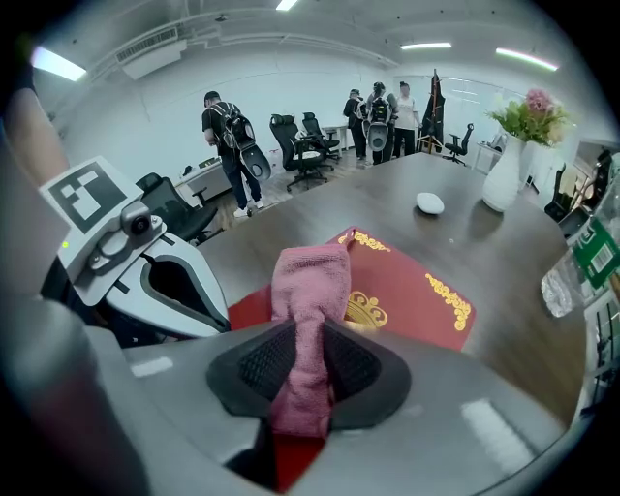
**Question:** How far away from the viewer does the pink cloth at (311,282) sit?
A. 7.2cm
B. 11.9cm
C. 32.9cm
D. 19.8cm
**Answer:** B

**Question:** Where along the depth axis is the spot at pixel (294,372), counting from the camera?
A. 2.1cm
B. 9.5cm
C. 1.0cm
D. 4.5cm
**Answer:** B

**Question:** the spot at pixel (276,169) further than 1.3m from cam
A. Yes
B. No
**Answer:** A

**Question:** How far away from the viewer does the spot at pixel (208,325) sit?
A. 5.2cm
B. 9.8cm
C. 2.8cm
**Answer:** B

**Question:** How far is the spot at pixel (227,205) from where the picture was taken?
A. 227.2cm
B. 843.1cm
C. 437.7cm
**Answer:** A

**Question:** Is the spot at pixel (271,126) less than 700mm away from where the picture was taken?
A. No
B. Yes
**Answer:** A

